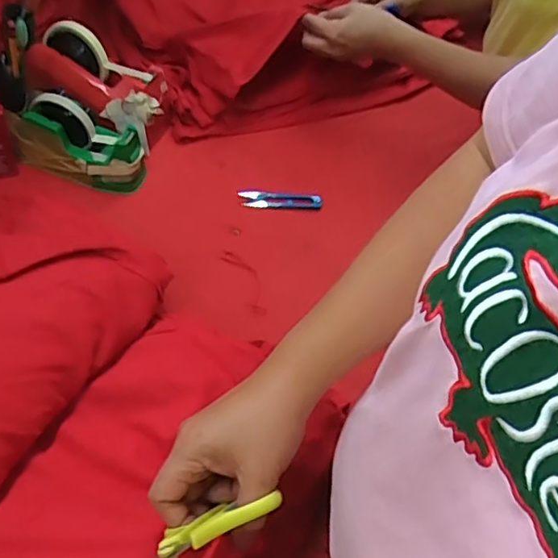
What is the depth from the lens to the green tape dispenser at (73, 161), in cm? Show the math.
Edges: (10, 128), (146, 163)
True span parallel to the image plane: about 17.2 cm
Span in the image = sqrt((146 - 10)^2 + (163 - 128)^2) = 140 px
Focal length: about 590 px
Distance = focal length * true span / span in the image = 590 * 17.2 / 140 = 72.5 cm
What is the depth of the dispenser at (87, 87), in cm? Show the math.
Edges: (35, 43), (156, 115)
True span parallel to the image plane: about 18.0 cm
Span in the image = sqrt((156 - 35)^2 + (115 - 43)^2) = 141 px
Distance = focal length * true span / span in the image = 590 * 18.0 / 141 = 75.3 cm
